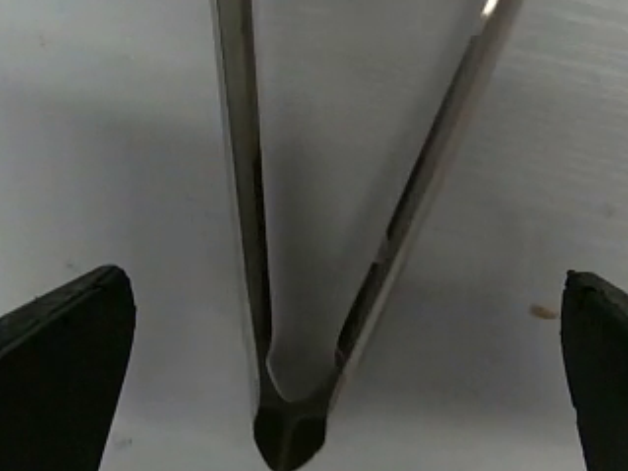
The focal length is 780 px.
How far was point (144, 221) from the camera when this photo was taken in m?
0.189

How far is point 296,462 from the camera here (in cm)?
21.4

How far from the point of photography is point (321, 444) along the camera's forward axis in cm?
20.3

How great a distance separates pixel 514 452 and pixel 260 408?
6.8cm

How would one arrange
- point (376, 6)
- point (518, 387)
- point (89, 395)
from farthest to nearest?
point (518, 387)
point (376, 6)
point (89, 395)

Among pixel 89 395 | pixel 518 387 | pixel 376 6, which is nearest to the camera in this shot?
pixel 89 395

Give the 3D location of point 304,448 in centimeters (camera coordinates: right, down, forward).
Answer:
(-0.2, 5.7, 21.1)

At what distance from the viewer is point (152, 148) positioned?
0.587 ft

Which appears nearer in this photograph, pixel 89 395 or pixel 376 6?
pixel 89 395

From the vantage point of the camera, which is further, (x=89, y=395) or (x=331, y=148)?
(x=331, y=148)

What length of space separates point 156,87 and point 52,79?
0.024 metres

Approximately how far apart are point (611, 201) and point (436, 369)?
6.0 cm

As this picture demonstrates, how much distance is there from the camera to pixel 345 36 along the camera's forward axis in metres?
0.159

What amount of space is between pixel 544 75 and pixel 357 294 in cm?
6.8

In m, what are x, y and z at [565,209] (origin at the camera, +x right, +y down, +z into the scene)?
(0.056, -0.006, 0.168)

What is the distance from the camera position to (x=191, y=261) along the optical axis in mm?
191

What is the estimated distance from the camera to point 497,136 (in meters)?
0.163

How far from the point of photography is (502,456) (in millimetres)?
202

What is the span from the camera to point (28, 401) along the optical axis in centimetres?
11.0

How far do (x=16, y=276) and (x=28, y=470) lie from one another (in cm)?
10.1

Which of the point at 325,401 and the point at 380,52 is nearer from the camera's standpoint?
the point at 380,52

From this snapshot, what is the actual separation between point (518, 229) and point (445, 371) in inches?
1.70

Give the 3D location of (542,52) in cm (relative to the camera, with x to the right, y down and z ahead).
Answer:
(4.7, -3.7, 15.3)
